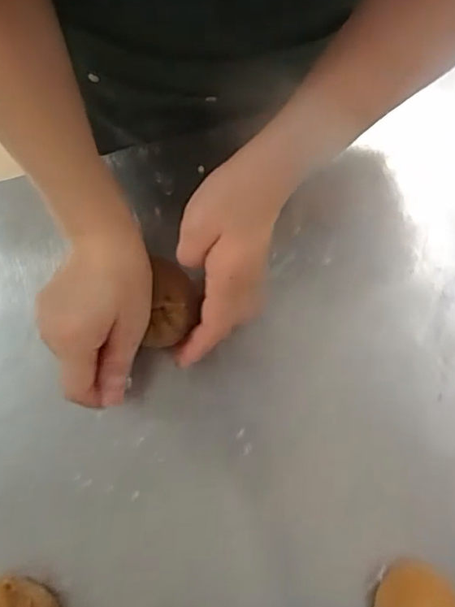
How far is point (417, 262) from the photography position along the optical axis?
0.437 meters

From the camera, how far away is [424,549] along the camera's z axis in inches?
15.89

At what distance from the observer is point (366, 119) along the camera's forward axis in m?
0.341

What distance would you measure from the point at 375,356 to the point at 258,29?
259 millimetres

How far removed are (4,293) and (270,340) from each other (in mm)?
207

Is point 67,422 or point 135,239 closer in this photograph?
point 135,239

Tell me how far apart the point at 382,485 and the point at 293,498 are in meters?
0.063

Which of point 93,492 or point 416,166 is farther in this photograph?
point 416,166

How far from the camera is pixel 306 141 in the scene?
34.5 cm

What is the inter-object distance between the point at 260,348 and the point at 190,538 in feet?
0.440

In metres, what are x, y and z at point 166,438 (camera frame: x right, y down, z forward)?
(-0.043, 0.093, 0.422)

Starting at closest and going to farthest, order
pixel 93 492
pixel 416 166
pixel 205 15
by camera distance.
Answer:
pixel 205 15 < pixel 93 492 < pixel 416 166

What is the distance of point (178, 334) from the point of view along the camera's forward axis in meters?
0.403

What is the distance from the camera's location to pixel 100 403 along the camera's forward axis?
0.377 metres

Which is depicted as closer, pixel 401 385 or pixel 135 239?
pixel 135 239

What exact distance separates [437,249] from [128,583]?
0.322 metres

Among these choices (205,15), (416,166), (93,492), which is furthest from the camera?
(416,166)

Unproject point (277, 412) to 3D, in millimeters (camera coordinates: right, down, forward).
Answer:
(37, 76, 424)

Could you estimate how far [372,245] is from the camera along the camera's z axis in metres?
0.441

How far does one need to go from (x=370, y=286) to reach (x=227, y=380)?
0.132 meters

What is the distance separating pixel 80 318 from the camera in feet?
1.206

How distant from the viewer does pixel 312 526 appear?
409mm

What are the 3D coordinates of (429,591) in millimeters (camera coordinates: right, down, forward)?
(119, 165, 357)
